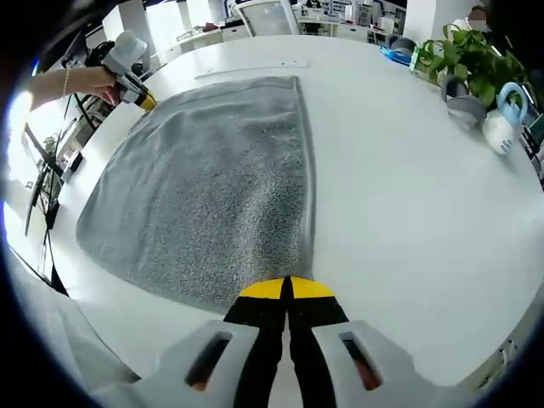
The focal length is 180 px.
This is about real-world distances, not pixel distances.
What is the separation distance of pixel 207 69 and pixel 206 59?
0.546 feet

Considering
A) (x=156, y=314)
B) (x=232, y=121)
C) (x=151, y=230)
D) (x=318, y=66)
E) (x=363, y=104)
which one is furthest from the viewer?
(x=318, y=66)

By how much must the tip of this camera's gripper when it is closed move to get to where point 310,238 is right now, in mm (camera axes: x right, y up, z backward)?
(11, 25, -4)

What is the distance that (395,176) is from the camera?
159 millimetres

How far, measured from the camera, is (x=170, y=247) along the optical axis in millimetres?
131

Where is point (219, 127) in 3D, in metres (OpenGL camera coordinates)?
(-0.077, 0.089, -0.202)

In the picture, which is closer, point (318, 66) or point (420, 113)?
point (420, 113)

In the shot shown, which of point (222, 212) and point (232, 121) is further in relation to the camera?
point (232, 121)

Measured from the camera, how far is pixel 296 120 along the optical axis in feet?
0.662

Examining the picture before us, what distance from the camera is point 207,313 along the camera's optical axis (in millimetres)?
106

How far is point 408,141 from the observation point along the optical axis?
0.609 ft

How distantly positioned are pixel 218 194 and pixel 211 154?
5.4 centimetres

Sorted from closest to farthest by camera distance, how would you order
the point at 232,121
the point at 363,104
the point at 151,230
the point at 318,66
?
the point at 151,230, the point at 232,121, the point at 363,104, the point at 318,66

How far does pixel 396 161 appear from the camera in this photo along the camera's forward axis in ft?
0.555

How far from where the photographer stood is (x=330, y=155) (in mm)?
175

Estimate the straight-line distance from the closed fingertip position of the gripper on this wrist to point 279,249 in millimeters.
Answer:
23

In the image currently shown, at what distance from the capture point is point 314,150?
17.8 cm

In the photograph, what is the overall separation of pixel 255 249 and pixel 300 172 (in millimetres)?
80

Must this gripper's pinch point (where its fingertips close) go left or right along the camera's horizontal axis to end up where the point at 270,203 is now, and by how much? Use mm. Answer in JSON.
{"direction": "left", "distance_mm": 20}

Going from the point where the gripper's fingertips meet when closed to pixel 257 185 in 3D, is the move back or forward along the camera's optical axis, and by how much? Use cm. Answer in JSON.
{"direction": "forward", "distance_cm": 2.7}

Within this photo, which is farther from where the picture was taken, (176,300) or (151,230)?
(151,230)

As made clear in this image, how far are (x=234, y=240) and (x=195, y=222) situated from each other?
0.041 m

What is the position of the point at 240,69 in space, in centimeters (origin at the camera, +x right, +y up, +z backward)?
(-9.9, 31.0, -34.0)

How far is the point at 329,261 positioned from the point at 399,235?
68 mm

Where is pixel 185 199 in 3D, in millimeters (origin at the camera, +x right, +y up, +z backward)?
(-90, -1, -153)

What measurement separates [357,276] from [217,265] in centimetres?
10.6

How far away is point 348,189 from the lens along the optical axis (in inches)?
6.05
